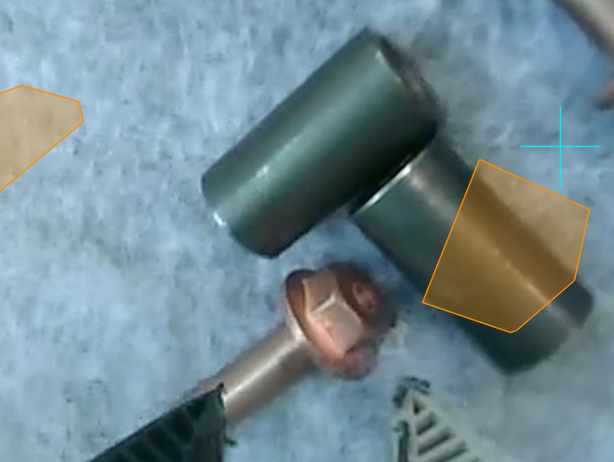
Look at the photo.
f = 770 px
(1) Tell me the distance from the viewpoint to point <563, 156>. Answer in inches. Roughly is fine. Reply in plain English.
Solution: 5 in, roughly.
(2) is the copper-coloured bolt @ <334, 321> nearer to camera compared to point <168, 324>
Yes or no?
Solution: yes
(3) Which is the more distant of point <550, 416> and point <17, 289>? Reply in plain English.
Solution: I think point <17, 289>.
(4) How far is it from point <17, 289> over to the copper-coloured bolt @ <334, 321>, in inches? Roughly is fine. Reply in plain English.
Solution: Roughly 3 in.
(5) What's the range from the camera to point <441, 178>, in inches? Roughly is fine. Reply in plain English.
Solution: Close to 4 in.
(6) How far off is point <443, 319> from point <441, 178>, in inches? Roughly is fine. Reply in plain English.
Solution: Estimated: 1 in.
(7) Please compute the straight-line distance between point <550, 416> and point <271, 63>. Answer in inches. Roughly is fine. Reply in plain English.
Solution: About 3 in.
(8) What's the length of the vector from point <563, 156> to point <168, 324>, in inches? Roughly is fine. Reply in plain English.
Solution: Approximately 3 in.
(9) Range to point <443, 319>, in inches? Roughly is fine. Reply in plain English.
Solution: It's roughly 5 in from the lens.
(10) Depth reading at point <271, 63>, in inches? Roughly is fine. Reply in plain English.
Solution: Looks like 5 in.
